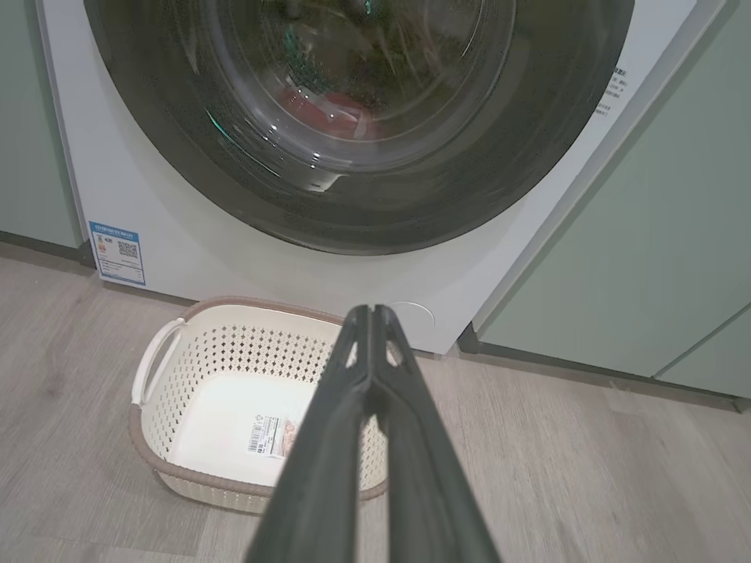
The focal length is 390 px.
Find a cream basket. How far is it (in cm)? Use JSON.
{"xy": [232, 362], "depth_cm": 56.9}
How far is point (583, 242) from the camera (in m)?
0.536
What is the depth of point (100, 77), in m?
0.397
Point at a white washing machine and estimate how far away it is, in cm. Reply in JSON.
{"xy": [340, 151], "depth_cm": 47.9}
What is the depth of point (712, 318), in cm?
65.6
